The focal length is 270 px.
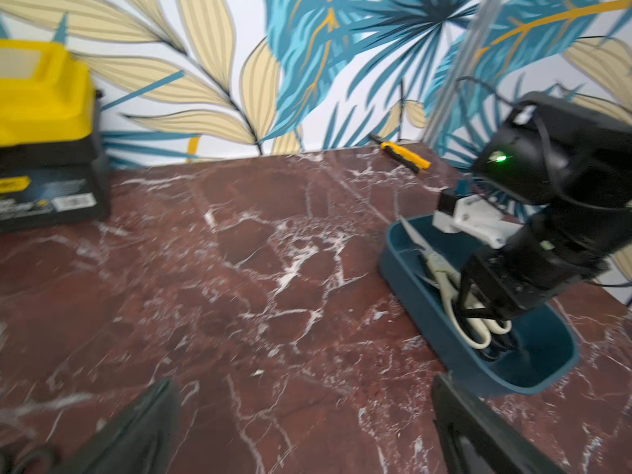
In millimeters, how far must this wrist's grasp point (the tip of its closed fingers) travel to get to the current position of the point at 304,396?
227

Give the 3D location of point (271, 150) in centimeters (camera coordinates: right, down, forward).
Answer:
(-10.9, -19.4, 63.0)

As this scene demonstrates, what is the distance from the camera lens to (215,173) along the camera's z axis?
515 millimetres

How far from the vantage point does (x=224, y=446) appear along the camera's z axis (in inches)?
9.79

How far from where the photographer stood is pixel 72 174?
12.77 inches

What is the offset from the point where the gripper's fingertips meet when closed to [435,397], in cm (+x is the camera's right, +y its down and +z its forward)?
(4.6, 0.3, 0.0)

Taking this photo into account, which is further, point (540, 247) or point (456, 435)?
point (540, 247)

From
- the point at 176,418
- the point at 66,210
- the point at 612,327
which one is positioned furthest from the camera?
the point at 612,327

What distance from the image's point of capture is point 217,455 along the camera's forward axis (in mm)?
244

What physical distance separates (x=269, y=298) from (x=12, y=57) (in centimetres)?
40.7

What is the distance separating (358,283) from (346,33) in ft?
1.553

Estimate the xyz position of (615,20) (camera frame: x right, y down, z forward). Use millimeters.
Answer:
(528, -360, 492)

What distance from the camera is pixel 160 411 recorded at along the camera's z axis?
8.2 cm

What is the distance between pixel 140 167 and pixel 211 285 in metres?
0.316

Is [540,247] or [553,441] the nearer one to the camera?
[540,247]

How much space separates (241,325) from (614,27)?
789mm

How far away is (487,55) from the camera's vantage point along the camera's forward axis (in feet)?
2.202

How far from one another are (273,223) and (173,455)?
307 millimetres

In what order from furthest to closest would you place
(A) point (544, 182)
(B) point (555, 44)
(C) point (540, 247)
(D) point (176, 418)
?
(B) point (555, 44)
(C) point (540, 247)
(A) point (544, 182)
(D) point (176, 418)

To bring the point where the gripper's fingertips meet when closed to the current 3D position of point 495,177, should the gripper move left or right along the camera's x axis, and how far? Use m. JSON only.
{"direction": "right", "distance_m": 0.157}

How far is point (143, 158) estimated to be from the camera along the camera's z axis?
0.504m

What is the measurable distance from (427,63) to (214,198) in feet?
2.030

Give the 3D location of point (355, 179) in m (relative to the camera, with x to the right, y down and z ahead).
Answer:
(0.086, -0.121, 0.600)

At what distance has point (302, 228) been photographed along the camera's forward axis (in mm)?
463

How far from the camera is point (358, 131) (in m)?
0.720

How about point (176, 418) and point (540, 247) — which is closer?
point (176, 418)

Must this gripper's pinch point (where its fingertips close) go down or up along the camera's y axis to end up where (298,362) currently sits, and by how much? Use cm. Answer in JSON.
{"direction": "down", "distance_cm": 8.8}
